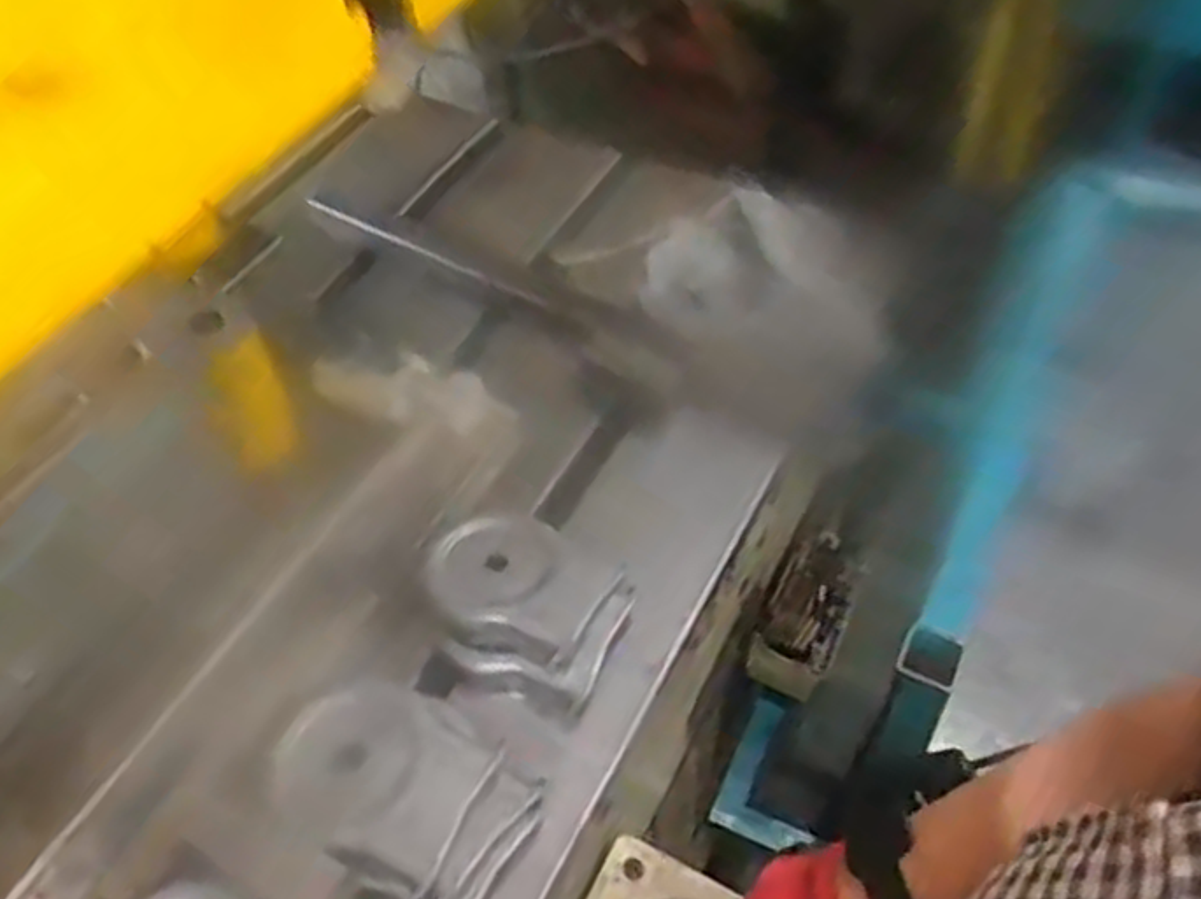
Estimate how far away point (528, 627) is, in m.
0.697
